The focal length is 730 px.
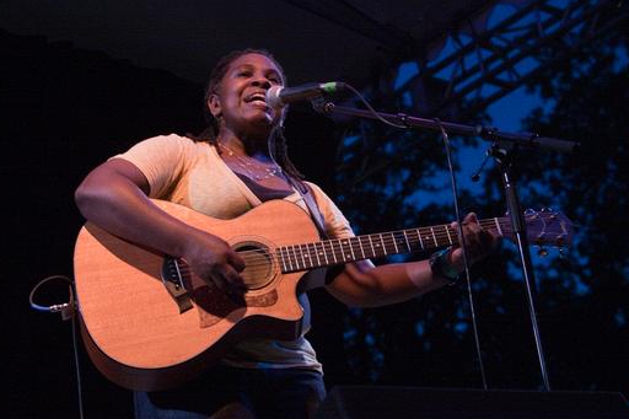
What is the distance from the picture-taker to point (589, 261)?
7857 mm

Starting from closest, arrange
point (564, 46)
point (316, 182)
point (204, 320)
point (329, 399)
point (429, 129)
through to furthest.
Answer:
point (329, 399)
point (204, 320)
point (429, 129)
point (564, 46)
point (316, 182)

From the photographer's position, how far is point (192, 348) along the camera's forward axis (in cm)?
233

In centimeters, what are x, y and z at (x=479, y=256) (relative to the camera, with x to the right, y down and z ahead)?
(66, 19, 292)

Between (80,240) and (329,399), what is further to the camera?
(80,240)

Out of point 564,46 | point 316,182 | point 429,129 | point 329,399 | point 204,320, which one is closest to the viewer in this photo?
point 329,399

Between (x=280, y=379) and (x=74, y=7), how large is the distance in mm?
4391

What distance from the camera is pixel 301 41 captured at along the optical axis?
6.48 meters

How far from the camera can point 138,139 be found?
6.04 meters

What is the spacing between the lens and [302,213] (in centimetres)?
286

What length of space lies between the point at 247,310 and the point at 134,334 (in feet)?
1.24

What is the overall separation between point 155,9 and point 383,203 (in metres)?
4.95

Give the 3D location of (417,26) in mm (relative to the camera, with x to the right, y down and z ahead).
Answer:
(896, -1600, 6405)

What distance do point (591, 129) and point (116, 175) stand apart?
6.95 m

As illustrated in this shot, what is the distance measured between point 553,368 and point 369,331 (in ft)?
8.05

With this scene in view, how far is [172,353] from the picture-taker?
231cm

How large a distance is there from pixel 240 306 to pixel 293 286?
9.3 inches

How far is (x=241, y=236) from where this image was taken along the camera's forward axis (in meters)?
2.71

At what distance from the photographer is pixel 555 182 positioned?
8.63 m

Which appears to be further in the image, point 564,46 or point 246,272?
point 564,46

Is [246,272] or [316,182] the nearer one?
[246,272]

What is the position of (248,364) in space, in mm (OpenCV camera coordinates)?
(-220, 518, 2450)

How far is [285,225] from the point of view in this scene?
9.18ft
